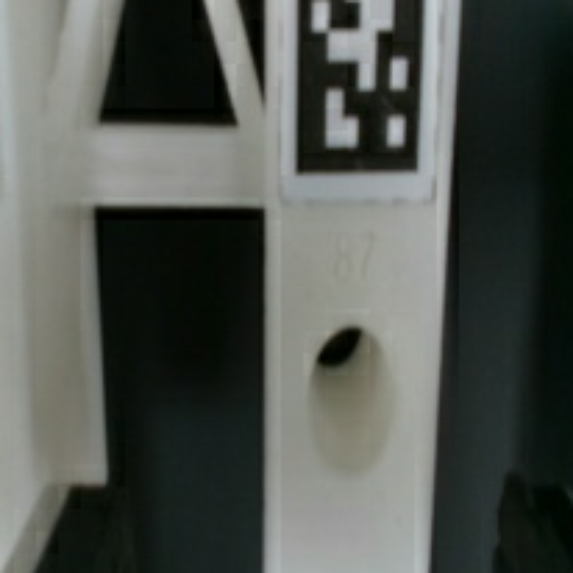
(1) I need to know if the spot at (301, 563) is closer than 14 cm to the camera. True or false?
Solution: True
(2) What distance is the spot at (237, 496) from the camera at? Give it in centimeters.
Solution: 11.2
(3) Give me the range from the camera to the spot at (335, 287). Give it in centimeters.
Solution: 7.5
